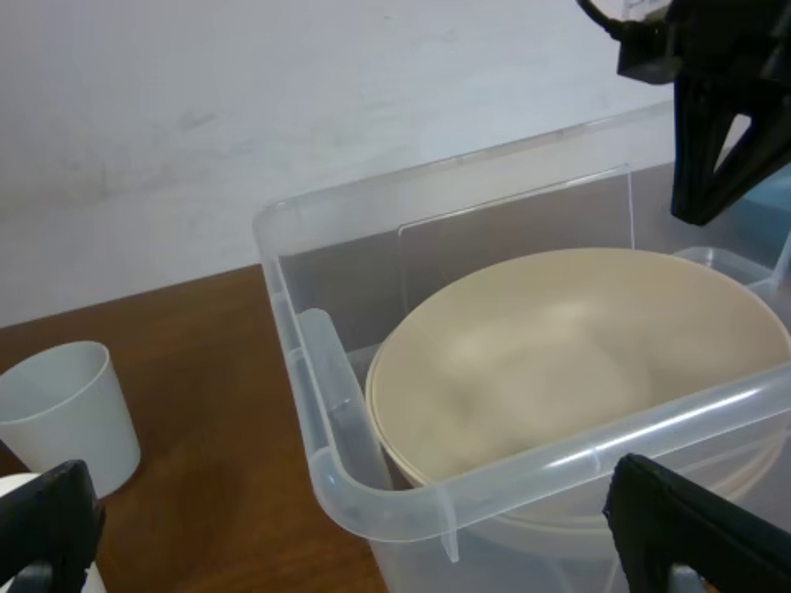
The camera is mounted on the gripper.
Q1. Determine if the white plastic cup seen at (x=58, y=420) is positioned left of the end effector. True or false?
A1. True.

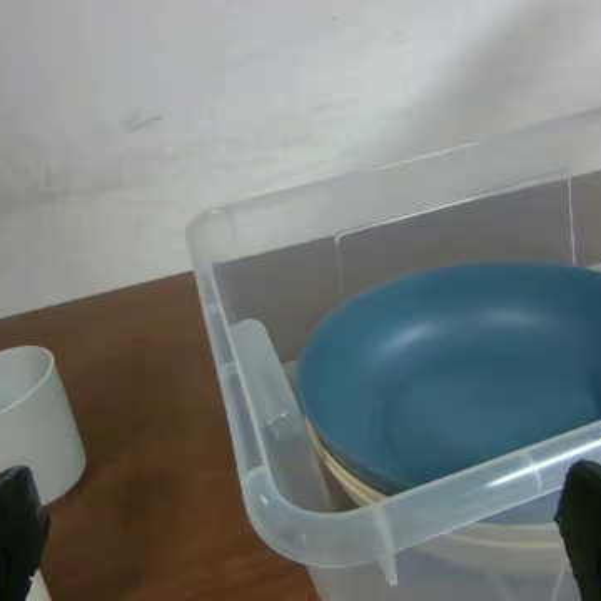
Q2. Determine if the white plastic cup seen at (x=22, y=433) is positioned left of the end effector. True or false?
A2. True.

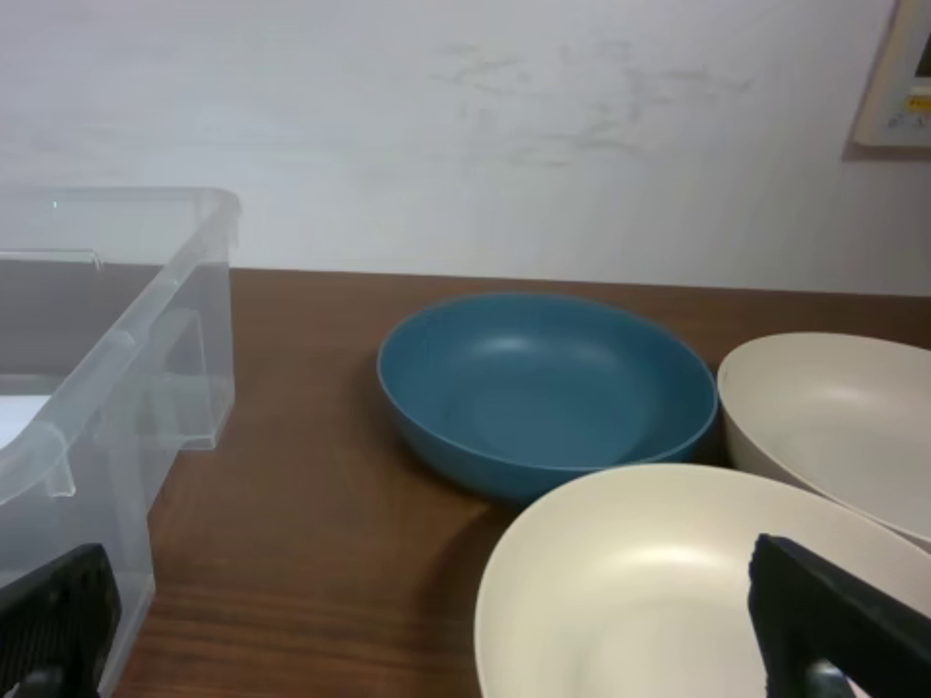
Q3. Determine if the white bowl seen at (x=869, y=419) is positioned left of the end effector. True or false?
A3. False.

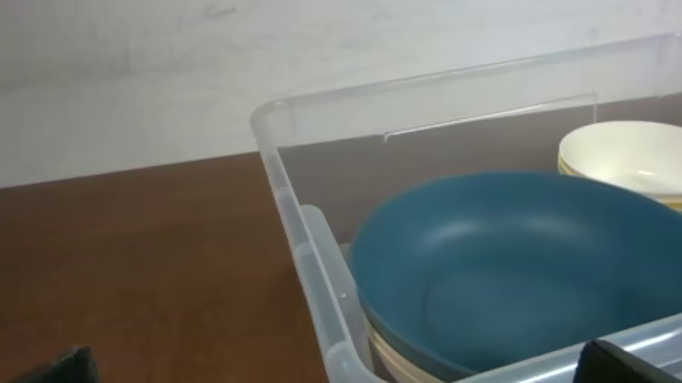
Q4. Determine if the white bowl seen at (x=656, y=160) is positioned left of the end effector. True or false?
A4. False.

